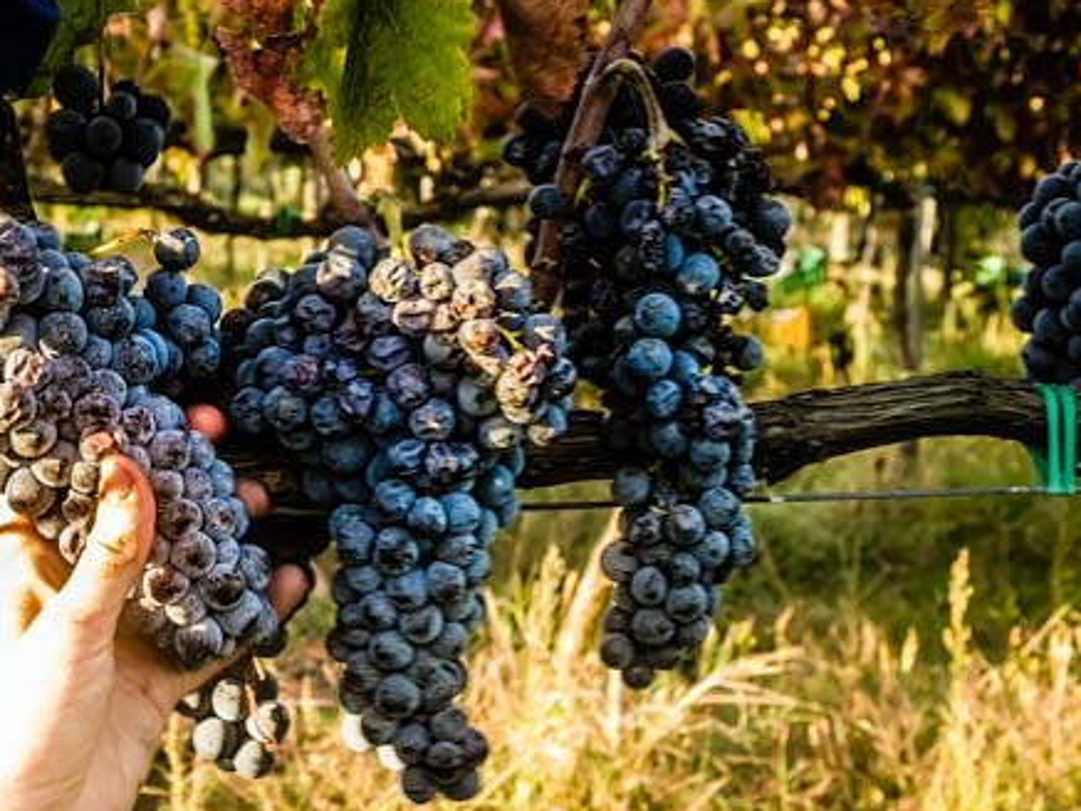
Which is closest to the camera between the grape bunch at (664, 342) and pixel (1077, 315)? the grape bunch at (664, 342)
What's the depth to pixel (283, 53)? around 93.8cm
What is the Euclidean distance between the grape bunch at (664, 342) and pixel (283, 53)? around 17.8cm
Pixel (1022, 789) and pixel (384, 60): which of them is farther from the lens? pixel (1022, 789)
